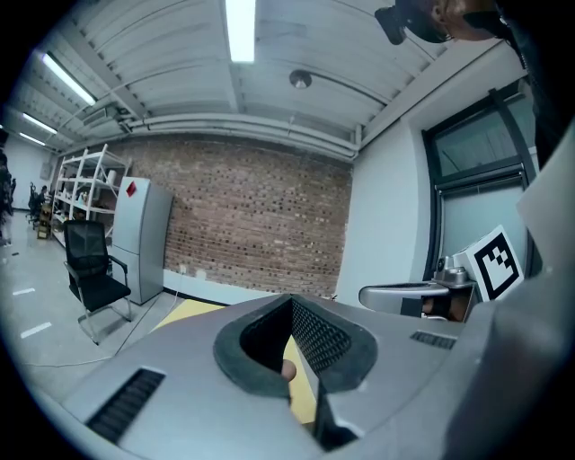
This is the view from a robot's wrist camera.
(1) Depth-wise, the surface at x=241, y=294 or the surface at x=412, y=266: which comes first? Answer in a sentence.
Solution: The nearer to the camera, of the surface at x=241, y=294 and the surface at x=412, y=266, is the surface at x=412, y=266.
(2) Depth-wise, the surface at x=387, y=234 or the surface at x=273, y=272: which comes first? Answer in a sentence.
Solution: The nearer to the camera, of the surface at x=387, y=234 and the surface at x=273, y=272, is the surface at x=387, y=234.
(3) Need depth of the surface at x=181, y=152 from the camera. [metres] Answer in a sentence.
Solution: The distance between the lens and the surface at x=181, y=152 is 1.59 meters.
